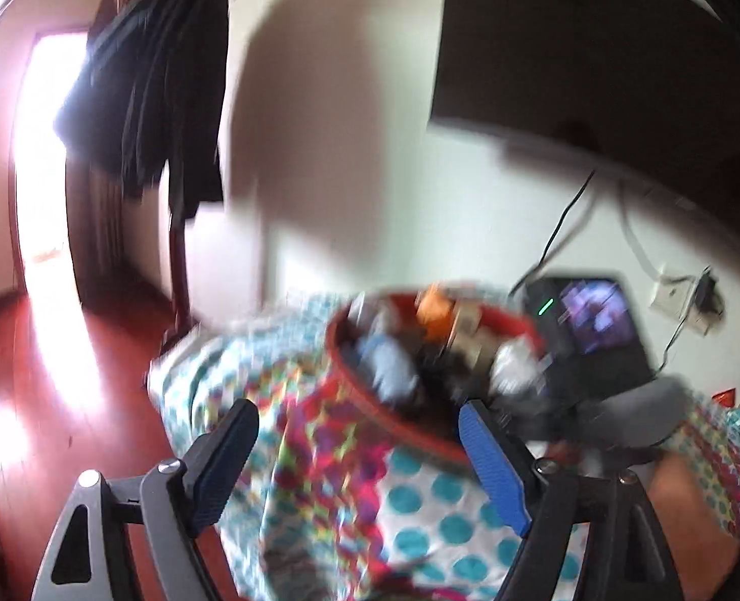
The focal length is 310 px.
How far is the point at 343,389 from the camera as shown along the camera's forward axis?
28.4 centimetres

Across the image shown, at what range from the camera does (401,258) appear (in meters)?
0.711

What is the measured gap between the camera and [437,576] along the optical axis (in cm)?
14.9

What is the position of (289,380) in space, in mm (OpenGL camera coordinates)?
(-116, -115, -427)

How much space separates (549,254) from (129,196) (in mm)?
989

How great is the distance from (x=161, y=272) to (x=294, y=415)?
1720 mm

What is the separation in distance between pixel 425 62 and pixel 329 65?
27.8 cm

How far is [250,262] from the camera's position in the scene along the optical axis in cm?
100.5

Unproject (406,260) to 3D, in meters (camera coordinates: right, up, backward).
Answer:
(0.084, 0.092, -0.703)

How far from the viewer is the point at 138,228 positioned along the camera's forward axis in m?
1.619

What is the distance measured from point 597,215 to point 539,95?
245 millimetres

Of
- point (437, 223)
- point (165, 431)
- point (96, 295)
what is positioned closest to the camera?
point (437, 223)

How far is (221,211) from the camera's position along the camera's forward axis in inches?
40.59

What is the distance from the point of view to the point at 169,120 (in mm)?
520

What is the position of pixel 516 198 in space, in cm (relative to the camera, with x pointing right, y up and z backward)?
(28.8, 20.2, -54.0)

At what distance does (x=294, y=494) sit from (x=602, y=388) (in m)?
0.279

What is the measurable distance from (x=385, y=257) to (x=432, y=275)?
0.122m

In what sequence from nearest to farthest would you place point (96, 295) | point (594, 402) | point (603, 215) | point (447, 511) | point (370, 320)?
1. point (594, 402)
2. point (447, 511)
3. point (370, 320)
4. point (603, 215)
5. point (96, 295)

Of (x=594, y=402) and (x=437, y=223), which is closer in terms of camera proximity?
(x=594, y=402)

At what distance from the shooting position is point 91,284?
1.511 m

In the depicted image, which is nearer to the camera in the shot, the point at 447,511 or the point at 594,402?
the point at 594,402

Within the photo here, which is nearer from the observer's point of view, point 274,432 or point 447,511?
point 447,511

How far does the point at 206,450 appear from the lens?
77 millimetres
